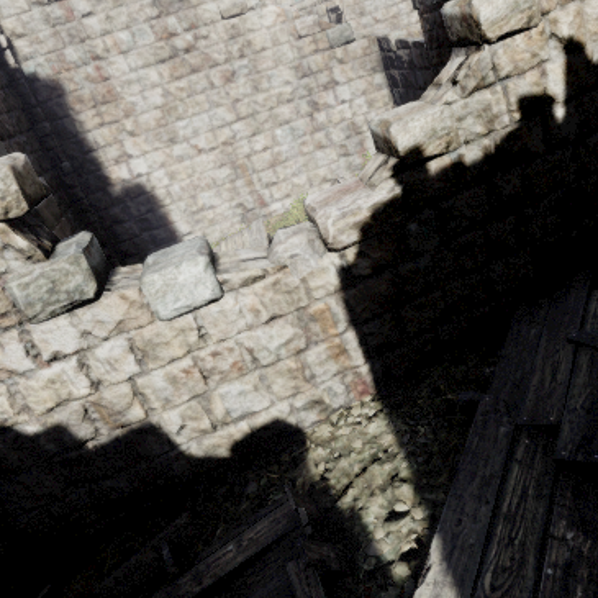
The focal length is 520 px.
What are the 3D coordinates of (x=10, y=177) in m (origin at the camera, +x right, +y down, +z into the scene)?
(-2.48, -1.07, 4.68)

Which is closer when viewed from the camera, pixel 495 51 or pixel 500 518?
pixel 500 518

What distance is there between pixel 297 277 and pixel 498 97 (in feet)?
9.29

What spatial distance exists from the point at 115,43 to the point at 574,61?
35.7ft

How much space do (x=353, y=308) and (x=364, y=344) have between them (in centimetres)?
48

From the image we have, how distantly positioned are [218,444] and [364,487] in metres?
1.75

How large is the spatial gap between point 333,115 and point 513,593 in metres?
12.5

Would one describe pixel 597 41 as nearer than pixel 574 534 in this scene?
No

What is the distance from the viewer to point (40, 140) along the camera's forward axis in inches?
496

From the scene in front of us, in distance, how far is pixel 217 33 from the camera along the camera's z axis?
498 inches

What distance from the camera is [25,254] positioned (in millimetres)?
4923

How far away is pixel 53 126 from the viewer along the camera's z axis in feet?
42.0

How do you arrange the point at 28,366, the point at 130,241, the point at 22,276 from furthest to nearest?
the point at 130,241 > the point at 28,366 > the point at 22,276

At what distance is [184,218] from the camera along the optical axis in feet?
46.7

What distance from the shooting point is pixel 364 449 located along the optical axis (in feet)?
18.2

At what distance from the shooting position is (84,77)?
1257cm

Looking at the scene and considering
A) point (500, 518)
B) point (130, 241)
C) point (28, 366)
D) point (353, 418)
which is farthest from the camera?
point (130, 241)

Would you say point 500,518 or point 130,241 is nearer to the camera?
point 500,518

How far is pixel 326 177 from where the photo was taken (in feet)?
47.5

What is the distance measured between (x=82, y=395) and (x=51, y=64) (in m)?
10.1

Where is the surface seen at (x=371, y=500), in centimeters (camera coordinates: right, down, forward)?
(68, 182, 496)

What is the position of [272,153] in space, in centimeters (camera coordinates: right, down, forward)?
(-67, -397, 1395)

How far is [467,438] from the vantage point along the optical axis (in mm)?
4689
